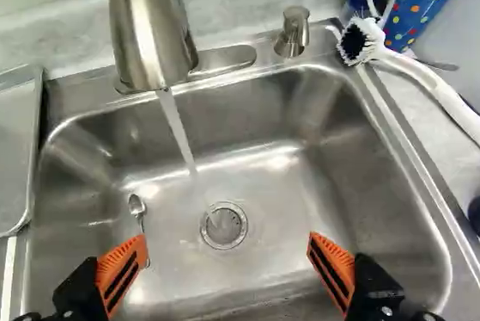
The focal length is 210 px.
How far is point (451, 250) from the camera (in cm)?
24.8
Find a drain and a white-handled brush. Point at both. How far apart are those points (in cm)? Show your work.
Drain: pixel (226, 237), depth ≈ 48.5 cm
White-handled brush: pixel (361, 44), depth ≈ 31.6 cm
Offset in the image plane ≈ 40.0 cm
Depth offset = 48.5 − 31.6 = 16.9 cm
Straight-line distance = √(offset in the image plane² + depth offset²) = √(40.0² + 16.9²) = 43.4 cm
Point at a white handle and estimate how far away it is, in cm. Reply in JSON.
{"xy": [439, 90], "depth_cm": 30.4}
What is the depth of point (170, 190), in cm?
52.1
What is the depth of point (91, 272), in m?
0.124
